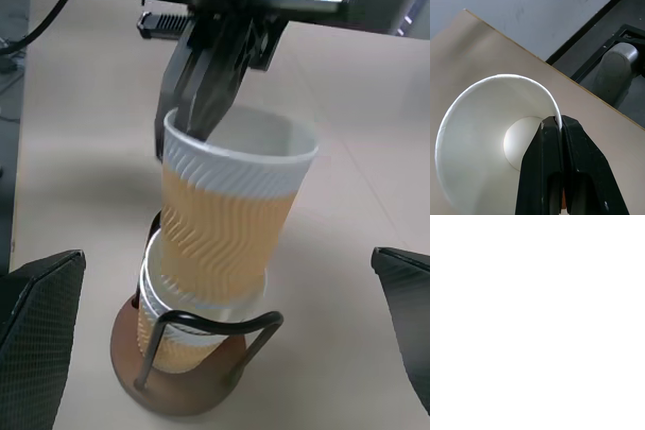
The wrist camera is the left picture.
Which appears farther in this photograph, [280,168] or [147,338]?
[147,338]

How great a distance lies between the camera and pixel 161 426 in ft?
0.919

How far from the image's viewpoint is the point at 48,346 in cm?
7.6

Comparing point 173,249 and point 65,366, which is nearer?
point 65,366

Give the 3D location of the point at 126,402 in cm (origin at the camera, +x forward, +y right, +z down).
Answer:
(28.3, -6.1, 12.9)

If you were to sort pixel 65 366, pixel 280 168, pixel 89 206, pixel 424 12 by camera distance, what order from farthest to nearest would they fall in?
pixel 424 12, pixel 89 206, pixel 280 168, pixel 65 366

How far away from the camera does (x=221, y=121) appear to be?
0.204 metres

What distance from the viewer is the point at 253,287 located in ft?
0.737

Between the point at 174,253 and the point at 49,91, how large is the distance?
345mm

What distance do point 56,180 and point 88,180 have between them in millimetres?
29

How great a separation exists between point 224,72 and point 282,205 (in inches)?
2.61

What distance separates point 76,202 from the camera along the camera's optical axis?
38.0 cm

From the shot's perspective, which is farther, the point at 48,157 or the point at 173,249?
the point at 48,157

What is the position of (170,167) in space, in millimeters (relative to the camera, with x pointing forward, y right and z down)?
(180, -19, -20)

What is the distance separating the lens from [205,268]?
0.205 meters

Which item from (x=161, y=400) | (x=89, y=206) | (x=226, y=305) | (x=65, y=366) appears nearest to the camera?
(x=65, y=366)

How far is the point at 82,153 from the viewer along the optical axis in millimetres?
421

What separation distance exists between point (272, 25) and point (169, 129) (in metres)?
0.074

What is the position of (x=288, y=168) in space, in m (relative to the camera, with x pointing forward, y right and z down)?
(0.170, 0.029, -0.019)

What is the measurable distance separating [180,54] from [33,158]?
0.852 ft

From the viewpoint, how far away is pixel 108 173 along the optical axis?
0.413 metres

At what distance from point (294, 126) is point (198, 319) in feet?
0.339

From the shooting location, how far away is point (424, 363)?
0.269ft
